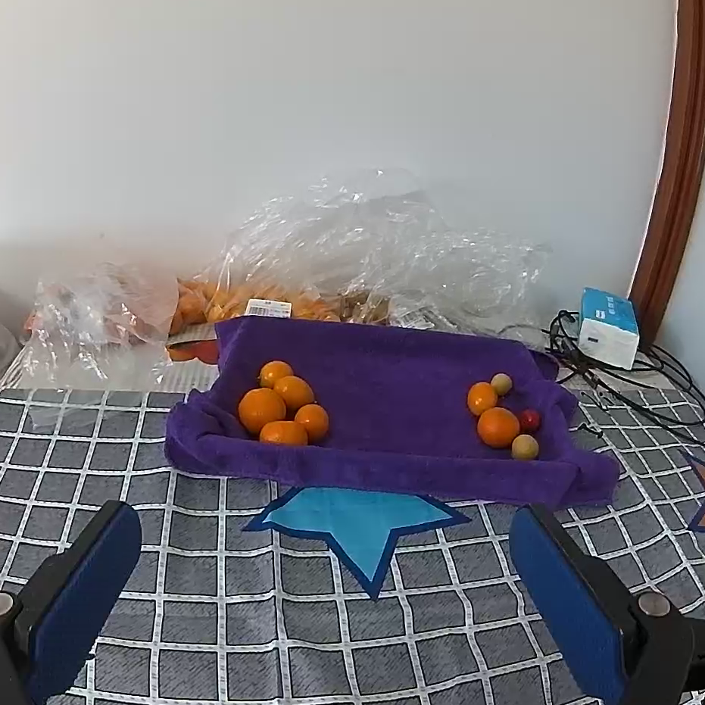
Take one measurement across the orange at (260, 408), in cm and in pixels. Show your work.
Actual size ≈ 4.1 cm
Edge pixels: (240, 420), (281, 397)
Size in the image = √((281 - 240)² + (420 - 397)²) = 47 px
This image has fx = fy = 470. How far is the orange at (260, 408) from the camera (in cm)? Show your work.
Distance = focal length × actual size / size in the image = 470 × 4.1 / 47 = 41.0 cm
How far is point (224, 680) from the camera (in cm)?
23.4
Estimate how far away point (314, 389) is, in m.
0.477
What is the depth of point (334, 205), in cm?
54.9
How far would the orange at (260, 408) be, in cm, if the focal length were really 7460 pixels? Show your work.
Distance = focal length × actual size / size in the image = 7460 × 4.1 / 47 = 650.8 cm
